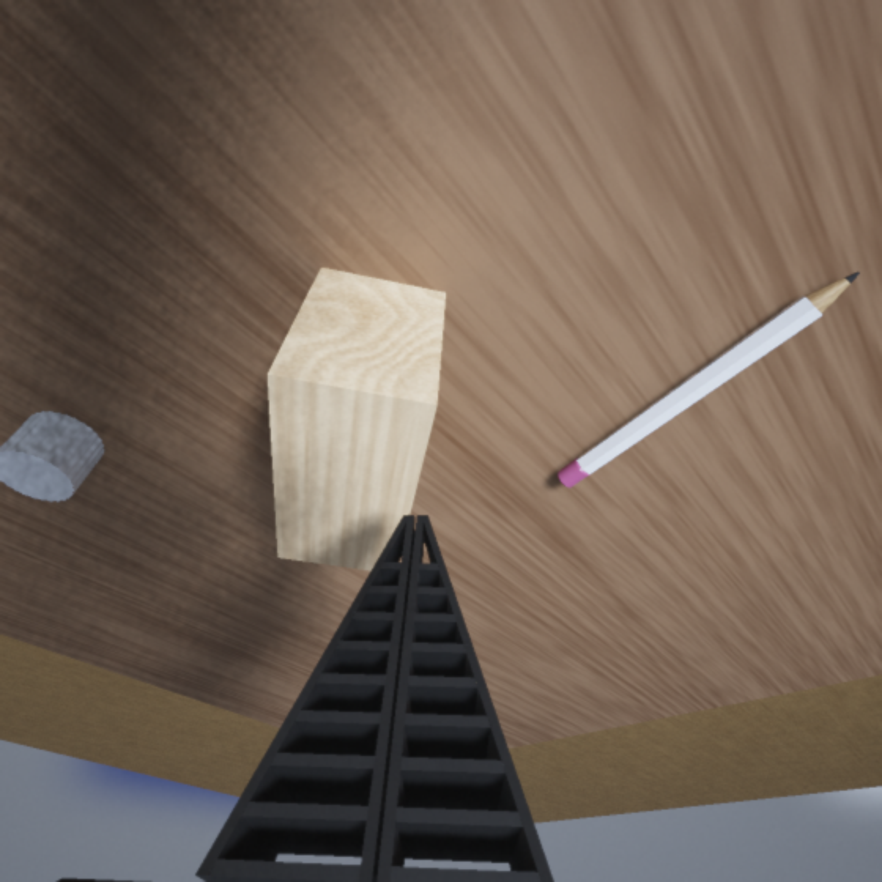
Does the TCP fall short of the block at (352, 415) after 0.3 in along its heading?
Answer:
Yep
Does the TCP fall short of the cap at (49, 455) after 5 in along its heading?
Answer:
Nope
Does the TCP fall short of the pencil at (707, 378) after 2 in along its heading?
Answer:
Yep
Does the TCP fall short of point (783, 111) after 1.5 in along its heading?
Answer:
Yep
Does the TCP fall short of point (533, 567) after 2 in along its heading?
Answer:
Yep
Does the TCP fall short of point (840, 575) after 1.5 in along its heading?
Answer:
Yep
